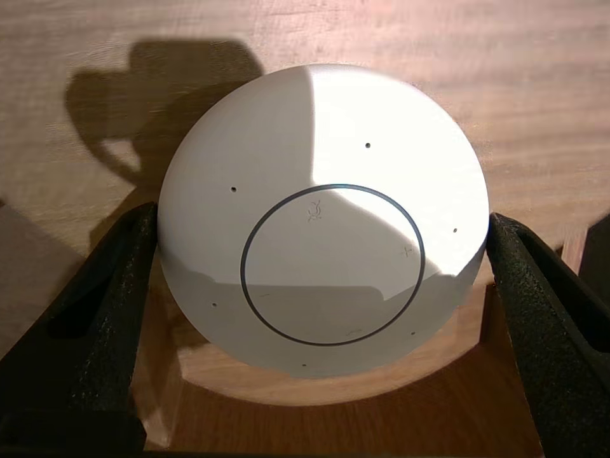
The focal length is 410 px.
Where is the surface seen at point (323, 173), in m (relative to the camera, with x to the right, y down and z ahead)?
(0.004, -0.014, 0.105)

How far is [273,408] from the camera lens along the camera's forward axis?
0.310 meters

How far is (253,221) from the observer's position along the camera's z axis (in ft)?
0.356

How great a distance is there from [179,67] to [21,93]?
57 mm

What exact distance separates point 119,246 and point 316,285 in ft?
0.173

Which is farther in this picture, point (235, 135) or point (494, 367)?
point (494, 367)

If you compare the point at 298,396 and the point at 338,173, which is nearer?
the point at 338,173

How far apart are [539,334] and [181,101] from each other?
136 millimetres

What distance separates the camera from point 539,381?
0.096 m

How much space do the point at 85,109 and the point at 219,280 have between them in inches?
3.47

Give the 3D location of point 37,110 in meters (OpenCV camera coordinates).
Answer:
(-0.097, -0.043, 0.145)

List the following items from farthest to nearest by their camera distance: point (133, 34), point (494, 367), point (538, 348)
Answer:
1. point (494, 367)
2. point (133, 34)
3. point (538, 348)

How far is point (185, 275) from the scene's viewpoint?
4.61 inches

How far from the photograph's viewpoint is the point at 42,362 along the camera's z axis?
0.069m

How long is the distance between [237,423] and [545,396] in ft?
0.809

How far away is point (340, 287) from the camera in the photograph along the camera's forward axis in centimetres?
11.4

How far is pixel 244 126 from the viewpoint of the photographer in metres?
0.105

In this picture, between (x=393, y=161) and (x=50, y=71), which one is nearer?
(x=393, y=161)

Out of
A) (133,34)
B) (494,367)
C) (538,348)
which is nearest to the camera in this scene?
(538,348)

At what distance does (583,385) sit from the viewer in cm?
8.0

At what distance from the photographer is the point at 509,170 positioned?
0.583ft

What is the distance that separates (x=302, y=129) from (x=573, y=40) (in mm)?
129

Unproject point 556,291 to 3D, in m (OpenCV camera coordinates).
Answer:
(0.059, 0.015, 0.098)
